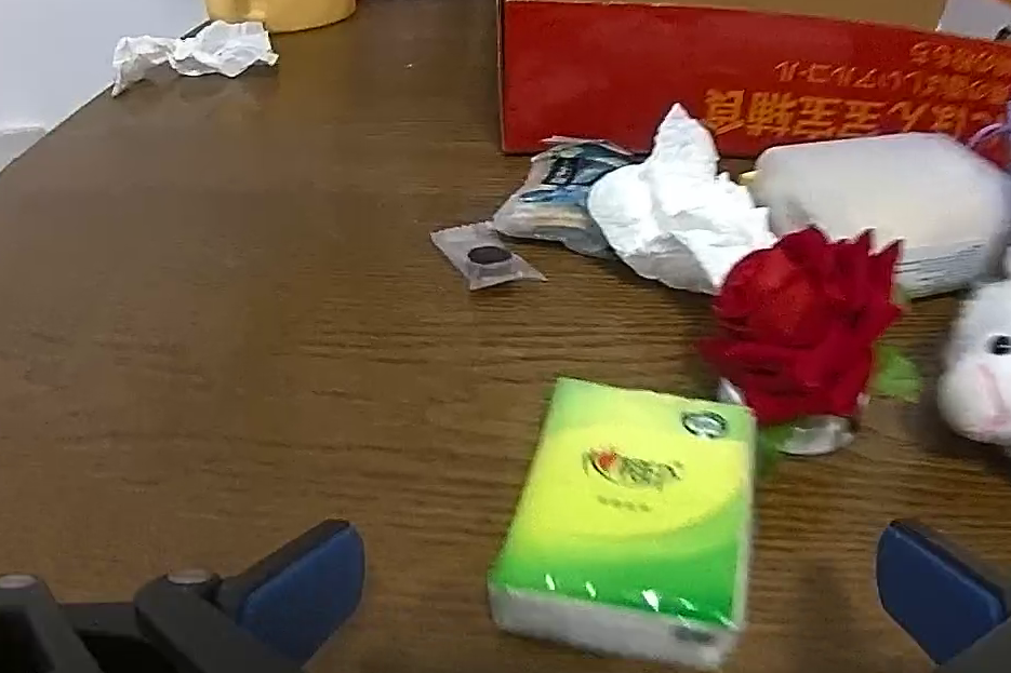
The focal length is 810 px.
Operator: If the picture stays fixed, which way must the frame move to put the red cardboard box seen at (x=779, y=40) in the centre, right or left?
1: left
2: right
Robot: 2: right
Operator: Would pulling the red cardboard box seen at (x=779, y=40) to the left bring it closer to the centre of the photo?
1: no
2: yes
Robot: 2: yes
